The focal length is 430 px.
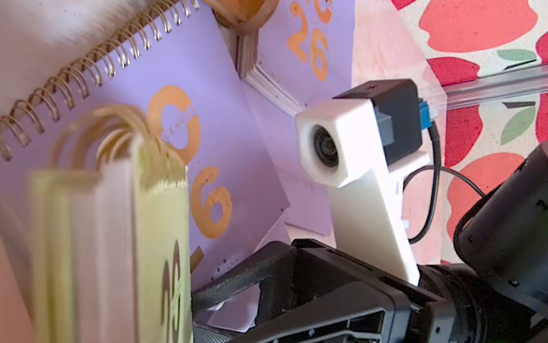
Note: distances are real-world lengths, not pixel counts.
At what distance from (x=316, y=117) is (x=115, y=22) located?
10.2cm

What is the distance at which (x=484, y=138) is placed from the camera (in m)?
0.850

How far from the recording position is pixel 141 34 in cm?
19.8

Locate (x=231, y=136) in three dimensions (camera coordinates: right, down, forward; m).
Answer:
(-0.025, -0.017, 0.246)

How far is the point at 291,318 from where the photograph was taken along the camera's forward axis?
7.35 inches

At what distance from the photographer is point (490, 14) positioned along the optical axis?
0.682 m

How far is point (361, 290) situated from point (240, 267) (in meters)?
0.067

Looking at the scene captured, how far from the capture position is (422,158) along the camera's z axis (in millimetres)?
232

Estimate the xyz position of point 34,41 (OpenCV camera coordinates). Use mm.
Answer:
(-95, -48, 166)

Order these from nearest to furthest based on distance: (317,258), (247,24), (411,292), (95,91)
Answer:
1. (95,91)
2. (411,292)
3. (317,258)
4. (247,24)

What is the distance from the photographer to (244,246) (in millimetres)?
251

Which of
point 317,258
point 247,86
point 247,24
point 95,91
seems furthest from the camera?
point 247,86

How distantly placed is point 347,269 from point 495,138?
0.715 m

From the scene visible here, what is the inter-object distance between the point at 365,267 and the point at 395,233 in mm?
25

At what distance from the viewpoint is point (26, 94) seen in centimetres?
16.0

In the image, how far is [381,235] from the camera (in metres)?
0.218

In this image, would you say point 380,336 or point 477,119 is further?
point 477,119

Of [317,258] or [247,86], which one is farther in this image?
[247,86]

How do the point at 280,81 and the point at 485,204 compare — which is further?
the point at 280,81

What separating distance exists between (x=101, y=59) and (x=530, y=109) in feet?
2.661

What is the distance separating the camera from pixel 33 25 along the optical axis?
0.166 meters

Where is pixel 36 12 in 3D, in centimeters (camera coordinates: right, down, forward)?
(-9.5, -5.9, 16.8)

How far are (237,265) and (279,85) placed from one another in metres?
0.121
